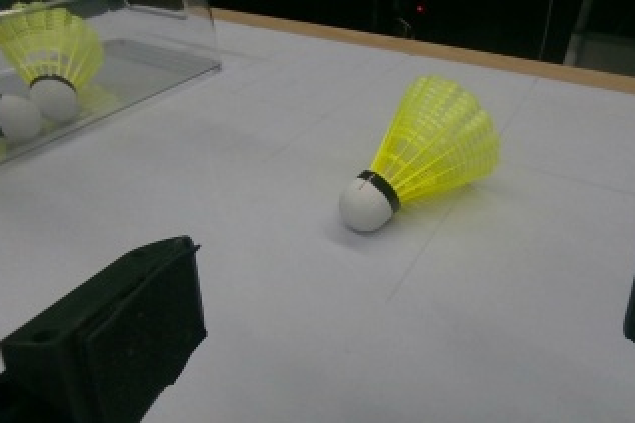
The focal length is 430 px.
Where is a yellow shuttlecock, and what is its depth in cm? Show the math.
Pixel: (46, 40)
Edge pixels: (21, 76), (93, 28)
Size in pixels = sqrt((93 - 21)**2 + (76 - 28)**2) = 87 px
Actual size ~ 5.1 cm
Distance = focal length * actual size / size in pixels = 430 * 5.1 / 87 = 25.2 cm
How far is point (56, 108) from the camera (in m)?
0.28
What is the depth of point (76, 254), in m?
0.20
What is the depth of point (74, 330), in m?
0.06
